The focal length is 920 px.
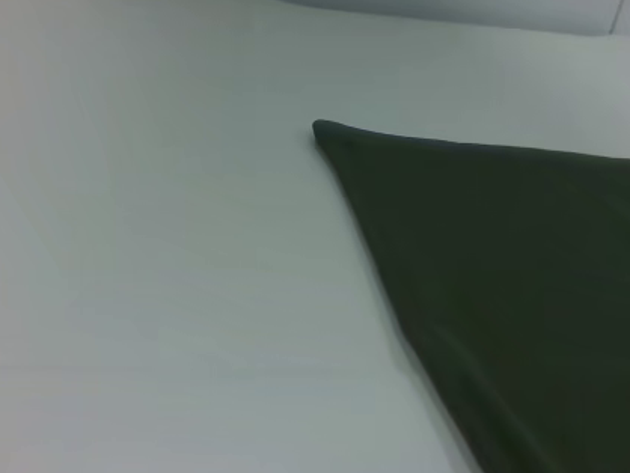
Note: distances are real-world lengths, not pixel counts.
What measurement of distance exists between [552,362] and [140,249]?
202 millimetres

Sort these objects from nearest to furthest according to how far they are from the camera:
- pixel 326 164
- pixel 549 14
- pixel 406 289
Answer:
pixel 406 289
pixel 326 164
pixel 549 14

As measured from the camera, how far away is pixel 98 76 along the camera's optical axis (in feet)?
2.12

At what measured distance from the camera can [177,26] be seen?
2.559 feet

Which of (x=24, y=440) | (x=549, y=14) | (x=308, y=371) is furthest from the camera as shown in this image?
(x=549, y=14)

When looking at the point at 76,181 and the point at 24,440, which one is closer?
the point at 24,440

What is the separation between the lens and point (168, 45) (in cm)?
73.1

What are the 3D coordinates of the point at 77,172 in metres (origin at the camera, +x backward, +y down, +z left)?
(-0.511, -0.036, 0.134)

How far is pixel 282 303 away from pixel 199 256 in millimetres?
53

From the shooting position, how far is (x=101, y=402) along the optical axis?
0.35 meters

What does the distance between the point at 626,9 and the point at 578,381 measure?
687 mm

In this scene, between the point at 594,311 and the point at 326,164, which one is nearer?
the point at 594,311

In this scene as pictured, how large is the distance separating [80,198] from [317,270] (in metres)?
0.13

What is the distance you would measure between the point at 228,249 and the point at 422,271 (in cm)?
10.1

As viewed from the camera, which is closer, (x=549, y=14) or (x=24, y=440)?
(x=24, y=440)

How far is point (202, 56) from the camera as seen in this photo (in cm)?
72.4

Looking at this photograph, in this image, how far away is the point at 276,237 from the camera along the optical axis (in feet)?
1.60

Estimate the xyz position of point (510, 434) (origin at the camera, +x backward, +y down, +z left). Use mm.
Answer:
(-373, 79, -77)

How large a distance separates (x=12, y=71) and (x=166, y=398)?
0.36 metres

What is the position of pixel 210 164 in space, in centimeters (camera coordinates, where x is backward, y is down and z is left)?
(-55.2, -4.3, 6.3)

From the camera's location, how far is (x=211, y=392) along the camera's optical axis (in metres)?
0.36

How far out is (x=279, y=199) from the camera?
0.53 metres

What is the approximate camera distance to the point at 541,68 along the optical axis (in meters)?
0.85
